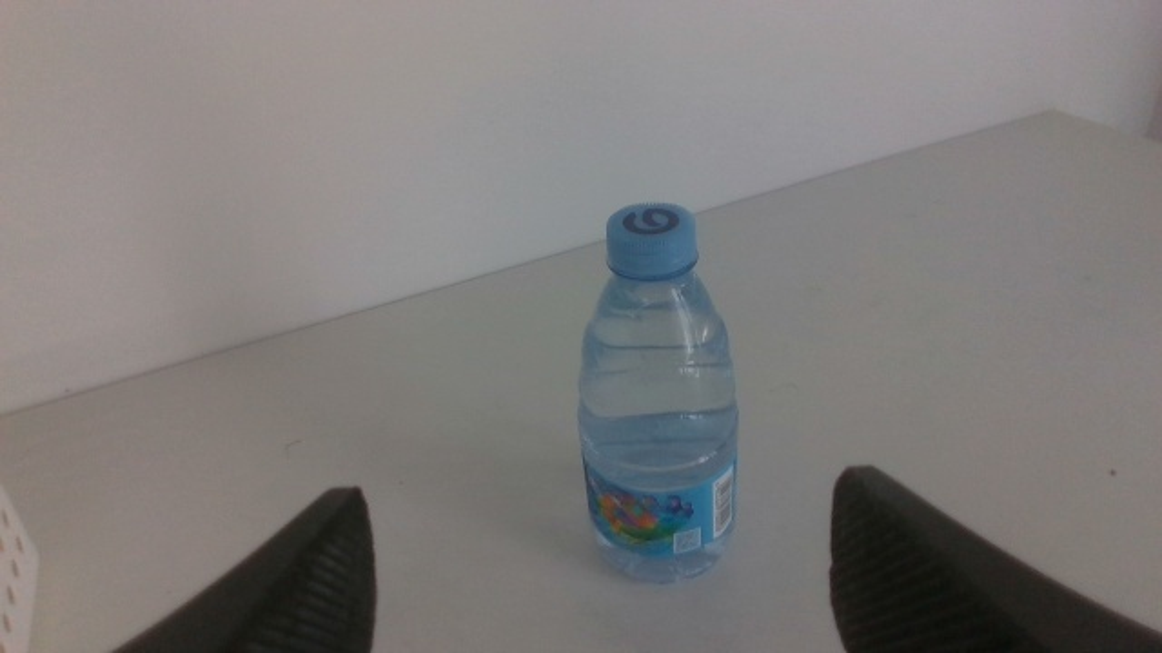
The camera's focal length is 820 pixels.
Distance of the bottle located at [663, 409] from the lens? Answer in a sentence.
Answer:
It's about 305mm away.
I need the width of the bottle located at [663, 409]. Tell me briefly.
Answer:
Maybe 63mm.
